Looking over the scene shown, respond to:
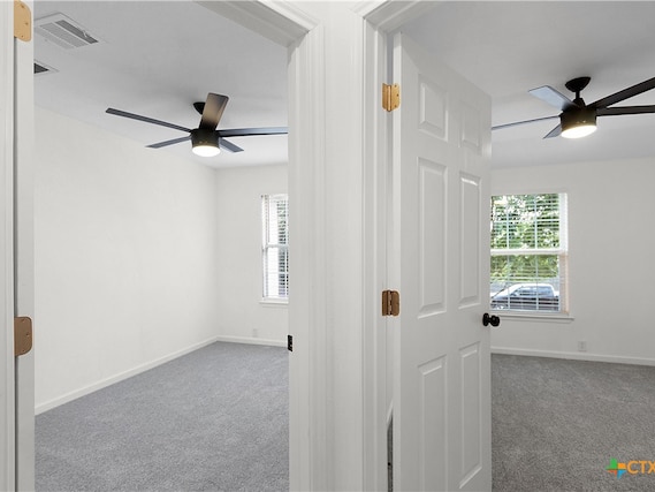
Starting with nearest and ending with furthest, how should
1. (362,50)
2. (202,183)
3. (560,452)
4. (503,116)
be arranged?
(362,50) < (560,452) < (503,116) < (202,183)

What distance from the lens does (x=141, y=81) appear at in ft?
9.36

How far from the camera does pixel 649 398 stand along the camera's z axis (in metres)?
3.49

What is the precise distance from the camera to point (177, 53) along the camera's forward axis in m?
2.45

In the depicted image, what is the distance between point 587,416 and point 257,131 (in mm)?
3319

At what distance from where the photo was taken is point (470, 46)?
2329 millimetres

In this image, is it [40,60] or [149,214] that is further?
[149,214]

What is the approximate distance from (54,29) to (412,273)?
226cm

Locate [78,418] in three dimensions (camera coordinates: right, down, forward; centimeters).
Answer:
(-189, 132, 317)

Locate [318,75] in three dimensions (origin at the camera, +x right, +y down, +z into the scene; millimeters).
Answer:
(-33, -618, 1490)

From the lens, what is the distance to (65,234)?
3607 millimetres

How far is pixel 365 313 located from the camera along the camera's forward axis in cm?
144

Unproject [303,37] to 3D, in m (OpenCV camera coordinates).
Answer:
(-0.09, -0.76, 1.50)

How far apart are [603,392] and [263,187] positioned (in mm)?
4401

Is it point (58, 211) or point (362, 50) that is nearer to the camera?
point (362, 50)

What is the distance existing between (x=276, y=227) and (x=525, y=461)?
4.02m

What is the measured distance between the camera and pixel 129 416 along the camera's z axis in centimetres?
320

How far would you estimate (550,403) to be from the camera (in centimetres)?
337

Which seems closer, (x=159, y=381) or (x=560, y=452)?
(x=560, y=452)

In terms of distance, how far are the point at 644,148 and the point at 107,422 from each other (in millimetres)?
5585

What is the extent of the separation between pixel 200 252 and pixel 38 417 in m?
2.60

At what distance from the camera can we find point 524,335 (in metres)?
5.07

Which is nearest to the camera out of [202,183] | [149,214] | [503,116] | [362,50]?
[362,50]
